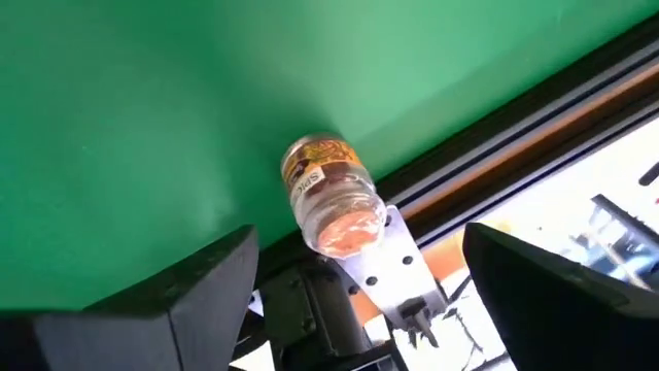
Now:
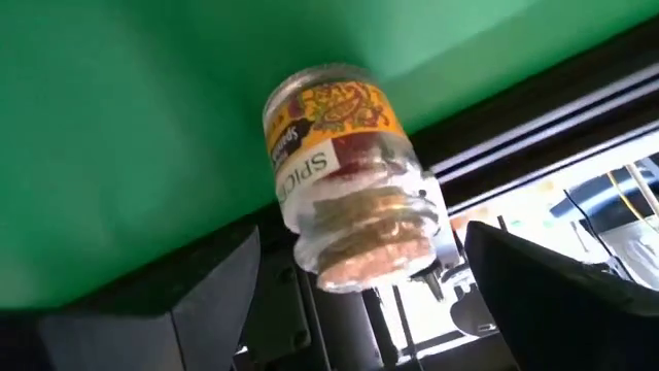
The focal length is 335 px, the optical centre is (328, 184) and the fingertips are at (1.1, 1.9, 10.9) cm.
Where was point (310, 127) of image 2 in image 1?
[309, 162]
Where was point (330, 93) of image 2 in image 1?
[319, 145]
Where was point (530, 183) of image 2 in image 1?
[481, 214]
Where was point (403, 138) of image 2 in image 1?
[362, 167]
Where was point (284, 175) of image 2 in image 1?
[296, 188]
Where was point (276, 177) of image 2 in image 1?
[291, 192]
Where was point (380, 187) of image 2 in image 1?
[349, 187]
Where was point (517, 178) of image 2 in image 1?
[468, 209]
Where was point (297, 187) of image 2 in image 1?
[302, 192]
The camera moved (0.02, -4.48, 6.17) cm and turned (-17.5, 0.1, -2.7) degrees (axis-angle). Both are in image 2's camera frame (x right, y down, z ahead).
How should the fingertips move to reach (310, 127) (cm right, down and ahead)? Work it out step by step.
Match in image 1: (309, 162)
Lens distortion: small
With the camera's turn undone = (309, 162) rotated by (17.5, -0.1, 2.7) degrees = (311, 53)
Disparity in y = 53 - 127 = -74 px
Pixels from centre = 53 - 184 = -131 px
Depth = (focal length * move down - pixels from centre * move ahead) / disparity = (335 * (-4.48) - (-131) * 6.17) / (-74) = (-1500.8 - (-808.27)) / (-74) = -692.53 / (-74) = 9.4 cm
Right of the camera = (x - centre x) * depth / focal length = (310 - 328) * 9.4 / 335 = -0.5 cm
Down from the camera = (y - centre y) * depth / focal length = (127 - 184) * 9.4 / 335 = -1.6 cm
From the fingertips = (right, down, depth) - fingertips = (-0.5, -1.6, 9.4) - (1.1, 1.9, 10.9) = (-1.6, -3.5, -1.5) cm
Between the fingers? no
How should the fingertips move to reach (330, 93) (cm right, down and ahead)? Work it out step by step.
Match in image 1: (319, 145)
Lens distortion: small
With the camera's turn undone = (319, 145) rotated by (17.5, -0.1, 2.7) degrees = (322, 33)
Disparity in y = 33 - 93 = -60 px
Pixels from centre = 33 - 184 = -151 px
Depth = (focal length * move down - pixels from centre * move ahead) / disparity = (335 * (-4.48) - (-151) * 6.17) / (-60) = (-1500.8 - (-931.67)) / (-60) = -569.13 / (-60) = 9.5 cm
Right of the camera = (x - centre x) * depth / focal length = (330 - 328) * 9.5 / 335 = 0.1 cm
Down from the camera = (y - centre y) * depth / focal length = (93 - 184) * 9.5 / 335 = -2.6 cm
From the fingertips = (right, down, depth) - fingertips = (0.1, -2.6, 9.5) - (1.1, 1.9, 10.9) = (-1.0, -4.5, -1.4) cm
Between the fingers? no
